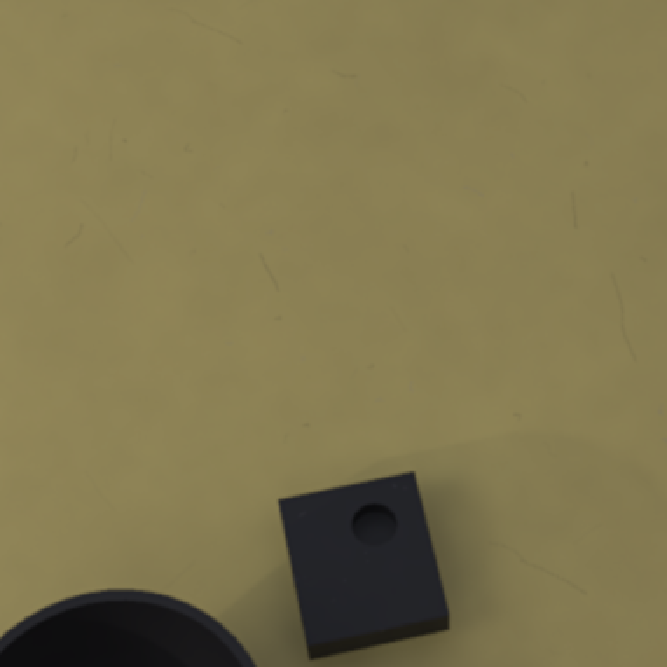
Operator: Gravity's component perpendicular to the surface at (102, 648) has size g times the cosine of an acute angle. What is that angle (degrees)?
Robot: 63
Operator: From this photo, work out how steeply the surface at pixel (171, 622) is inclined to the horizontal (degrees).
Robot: 78
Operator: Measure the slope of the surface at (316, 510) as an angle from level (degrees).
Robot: 0
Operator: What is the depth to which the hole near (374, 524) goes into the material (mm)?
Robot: 9
